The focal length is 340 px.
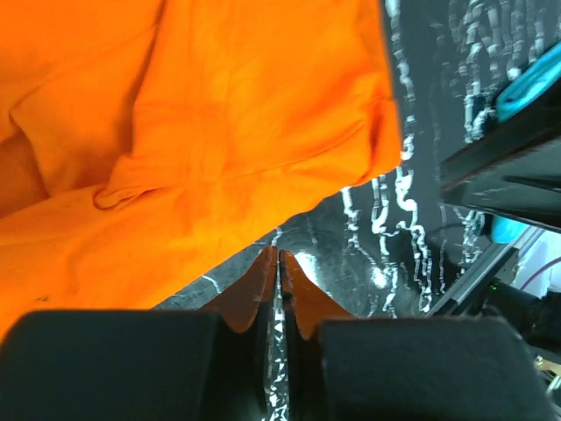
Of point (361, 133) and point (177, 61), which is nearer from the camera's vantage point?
point (177, 61)

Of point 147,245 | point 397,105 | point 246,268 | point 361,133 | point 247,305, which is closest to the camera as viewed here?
point 247,305

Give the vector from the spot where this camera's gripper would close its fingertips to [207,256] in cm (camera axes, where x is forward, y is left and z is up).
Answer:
(6.3, 4.4, -0.7)

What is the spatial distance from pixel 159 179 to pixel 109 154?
0.025 m

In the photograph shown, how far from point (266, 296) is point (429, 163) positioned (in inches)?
11.94

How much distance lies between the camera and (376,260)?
338 millimetres

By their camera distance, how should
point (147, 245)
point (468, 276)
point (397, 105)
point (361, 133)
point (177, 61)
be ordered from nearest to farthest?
point (177, 61) < point (147, 245) < point (361, 133) < point (397, 105) < point (468, 276)

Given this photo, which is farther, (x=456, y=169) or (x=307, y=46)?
(x=456, y=169)

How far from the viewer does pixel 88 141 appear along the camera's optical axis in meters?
0.156

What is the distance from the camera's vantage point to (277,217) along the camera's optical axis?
8.55 inches

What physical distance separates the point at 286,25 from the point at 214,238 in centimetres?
12.9

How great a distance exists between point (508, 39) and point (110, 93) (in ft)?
1.364

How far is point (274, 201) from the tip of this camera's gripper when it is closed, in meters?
0.065

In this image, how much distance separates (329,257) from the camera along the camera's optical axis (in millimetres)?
293

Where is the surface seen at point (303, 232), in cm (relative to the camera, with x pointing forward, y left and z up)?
(26.7, -1.7, -1.5)

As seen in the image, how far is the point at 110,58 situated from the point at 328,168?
131mm

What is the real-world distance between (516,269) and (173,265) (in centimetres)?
60.0

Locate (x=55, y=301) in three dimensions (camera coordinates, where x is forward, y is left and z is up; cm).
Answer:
(16.8, 11.3, -4.4)

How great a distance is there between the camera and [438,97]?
0.325 m

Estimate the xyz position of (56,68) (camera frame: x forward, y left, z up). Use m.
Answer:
(0.142, 0.095, 0.061)

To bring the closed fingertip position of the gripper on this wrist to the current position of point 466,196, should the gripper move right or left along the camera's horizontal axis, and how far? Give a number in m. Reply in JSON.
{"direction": "right", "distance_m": 0.115}

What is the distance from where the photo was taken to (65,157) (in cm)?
15.3

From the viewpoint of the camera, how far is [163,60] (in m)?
0.161

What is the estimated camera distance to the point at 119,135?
16.0 centimetres

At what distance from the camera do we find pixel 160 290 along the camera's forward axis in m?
0.200

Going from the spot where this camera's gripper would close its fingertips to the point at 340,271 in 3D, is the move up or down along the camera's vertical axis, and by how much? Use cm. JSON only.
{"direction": "down", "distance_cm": 3.3}

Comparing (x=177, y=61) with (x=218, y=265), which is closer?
(x=177, y=61)
